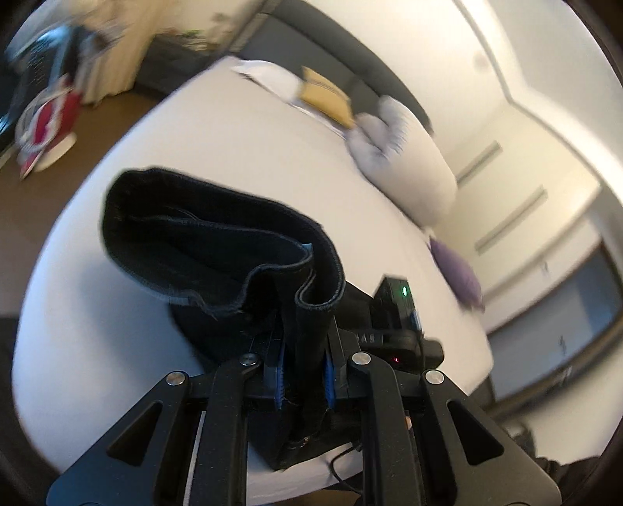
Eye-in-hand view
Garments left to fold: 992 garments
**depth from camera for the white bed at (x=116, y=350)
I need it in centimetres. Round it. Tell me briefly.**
Roughly 15 cm.

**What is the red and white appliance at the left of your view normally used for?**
It looks like an iron, which is used to press wrinkles out of clothes.

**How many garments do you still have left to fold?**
I have 992 garments left to fold.

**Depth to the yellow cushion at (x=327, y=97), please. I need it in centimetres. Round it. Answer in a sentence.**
The yellow cushion at (x=327, y=97) sits about 131 cm away.

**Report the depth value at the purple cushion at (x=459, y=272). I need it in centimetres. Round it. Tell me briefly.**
103 cm.

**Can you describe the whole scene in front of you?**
I'm looking into a bedroom through a wide-angle view, with dark fabric that looks like denim held up in the gripper over a white bed. Pillows and a bundled pale bedding item lie toward the headboard, and there are white cabinets along the right side. A red and white iron stands off to the left.

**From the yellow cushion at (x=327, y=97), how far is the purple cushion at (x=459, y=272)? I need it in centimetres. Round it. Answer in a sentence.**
The distance is about 129 cm.

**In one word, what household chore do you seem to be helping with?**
Laundry

